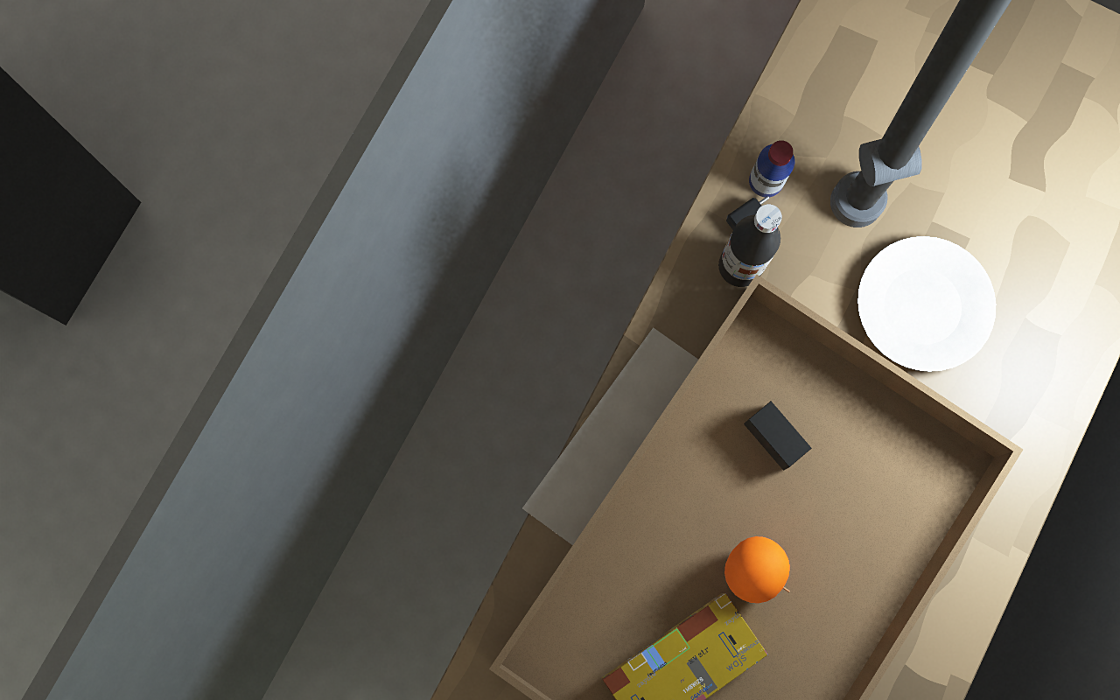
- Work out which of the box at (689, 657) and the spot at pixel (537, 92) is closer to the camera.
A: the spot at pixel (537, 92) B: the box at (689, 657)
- B: the box at (689, 657)
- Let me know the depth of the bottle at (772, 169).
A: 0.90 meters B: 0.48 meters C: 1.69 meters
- C: 1.69 meters
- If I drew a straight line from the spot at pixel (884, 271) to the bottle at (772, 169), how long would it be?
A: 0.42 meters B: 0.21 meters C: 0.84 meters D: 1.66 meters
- B: 0.21 meters
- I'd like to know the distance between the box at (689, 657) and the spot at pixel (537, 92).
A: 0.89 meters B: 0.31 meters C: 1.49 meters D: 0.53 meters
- A: 0.89 meters
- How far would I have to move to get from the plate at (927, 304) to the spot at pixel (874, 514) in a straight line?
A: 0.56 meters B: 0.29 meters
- B: 0.29 meters
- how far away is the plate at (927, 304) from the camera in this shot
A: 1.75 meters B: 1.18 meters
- A: 1.75 meters
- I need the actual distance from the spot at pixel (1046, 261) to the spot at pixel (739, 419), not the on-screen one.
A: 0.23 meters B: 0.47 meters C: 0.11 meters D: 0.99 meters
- B: 0.47 meters
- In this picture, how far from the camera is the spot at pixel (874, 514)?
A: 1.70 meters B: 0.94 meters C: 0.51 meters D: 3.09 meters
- A: 1.70 meters
